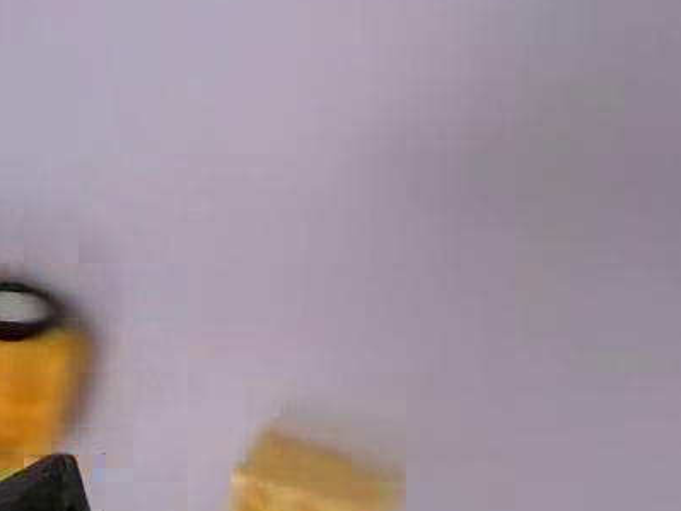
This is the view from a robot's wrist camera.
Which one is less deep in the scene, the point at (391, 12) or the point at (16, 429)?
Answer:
the point at (391, 12)
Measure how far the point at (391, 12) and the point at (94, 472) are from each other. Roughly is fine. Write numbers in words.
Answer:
nineteen centimetres
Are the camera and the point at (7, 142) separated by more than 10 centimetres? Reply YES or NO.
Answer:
YES
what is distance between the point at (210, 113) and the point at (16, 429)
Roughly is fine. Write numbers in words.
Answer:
twelve centimetres
